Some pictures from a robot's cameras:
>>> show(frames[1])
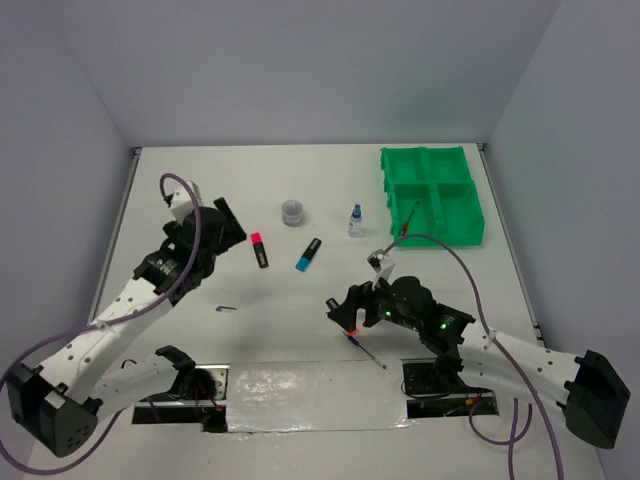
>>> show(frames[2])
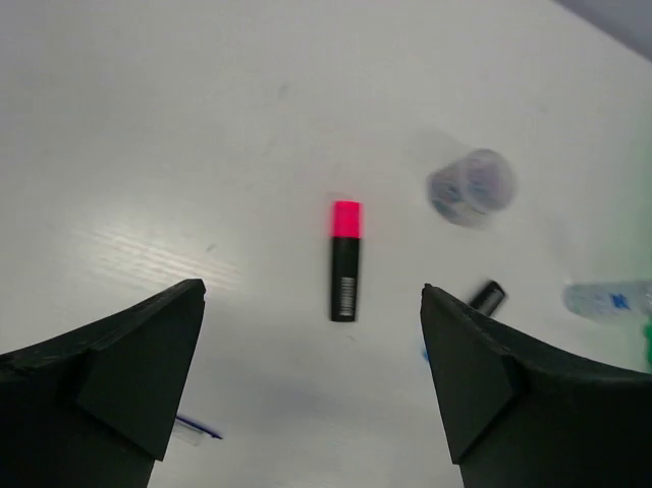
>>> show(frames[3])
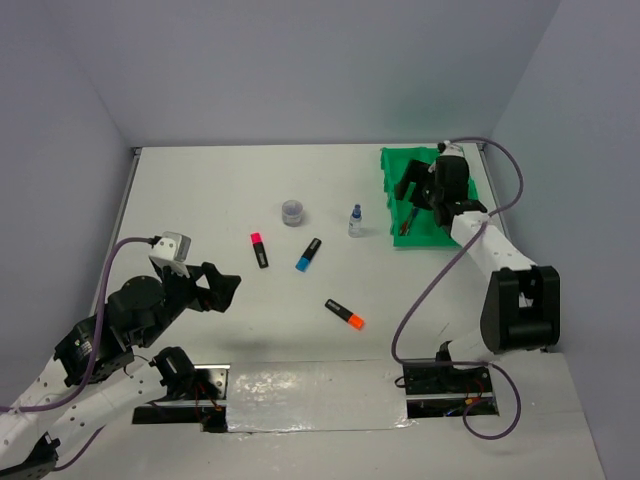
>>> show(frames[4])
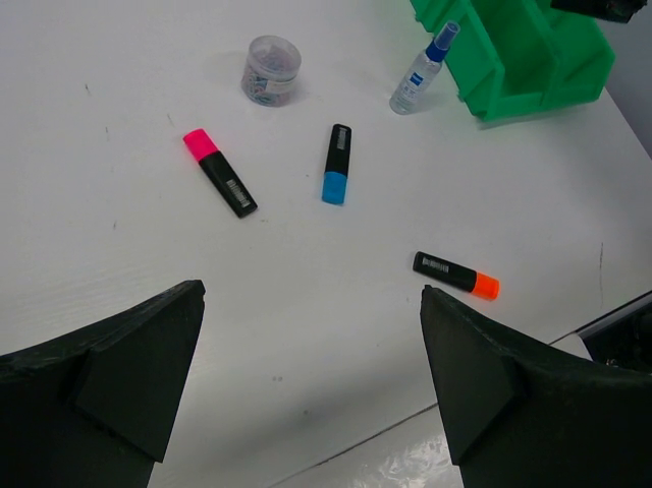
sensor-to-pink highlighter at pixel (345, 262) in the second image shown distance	34.5cm
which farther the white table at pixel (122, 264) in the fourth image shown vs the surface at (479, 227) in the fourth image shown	the surface at (479, 227) in the fourth image shown
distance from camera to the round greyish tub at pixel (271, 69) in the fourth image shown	43.1cm
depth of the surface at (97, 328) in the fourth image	9.8cm
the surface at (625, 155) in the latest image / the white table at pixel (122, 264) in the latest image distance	75.3cm
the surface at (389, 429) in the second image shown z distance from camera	35.1cm
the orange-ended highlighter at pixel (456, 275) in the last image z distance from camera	45.1cm
